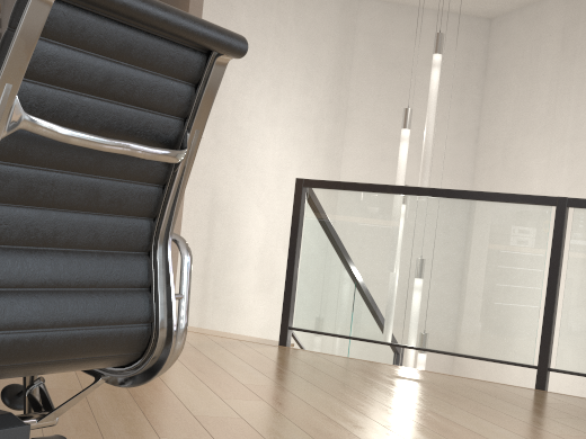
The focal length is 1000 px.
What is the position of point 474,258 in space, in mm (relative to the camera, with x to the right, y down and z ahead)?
(977, 211, 5413)

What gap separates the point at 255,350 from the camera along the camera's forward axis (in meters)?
5.56

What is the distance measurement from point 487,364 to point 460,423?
4.44 meters

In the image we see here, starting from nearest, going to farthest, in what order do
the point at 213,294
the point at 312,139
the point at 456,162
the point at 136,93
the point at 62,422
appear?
1. the point at 136,93
2. the point at 62,422
3. the point at 213,294
4. the point at 312,139
5. the point at 456,162

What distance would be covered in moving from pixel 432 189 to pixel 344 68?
10.2 feet

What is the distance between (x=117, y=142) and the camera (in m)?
1.41

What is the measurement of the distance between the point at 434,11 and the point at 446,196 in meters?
3.68

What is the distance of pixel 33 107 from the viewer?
1334 millimetres

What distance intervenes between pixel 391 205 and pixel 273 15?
2303 millimetres

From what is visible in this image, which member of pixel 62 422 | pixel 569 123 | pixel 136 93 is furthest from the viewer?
pixel 569 123

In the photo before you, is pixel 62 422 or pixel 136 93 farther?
pixel 62 422

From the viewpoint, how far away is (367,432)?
3534 mm

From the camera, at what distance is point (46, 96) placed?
53.1 inches

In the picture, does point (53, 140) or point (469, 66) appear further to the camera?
point (469, 66)

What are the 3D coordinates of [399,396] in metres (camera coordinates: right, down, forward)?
(0.47, 0.79, 4.44)

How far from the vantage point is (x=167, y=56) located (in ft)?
5.00

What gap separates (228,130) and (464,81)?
277cm

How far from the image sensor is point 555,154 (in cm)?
762

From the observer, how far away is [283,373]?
4.79m

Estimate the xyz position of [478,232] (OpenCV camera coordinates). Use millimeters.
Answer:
(993, 72, 5413)

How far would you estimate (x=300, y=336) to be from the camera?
610 centimetres

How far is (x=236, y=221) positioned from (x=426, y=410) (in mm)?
3222

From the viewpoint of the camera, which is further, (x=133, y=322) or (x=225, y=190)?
(x=225, y=190)
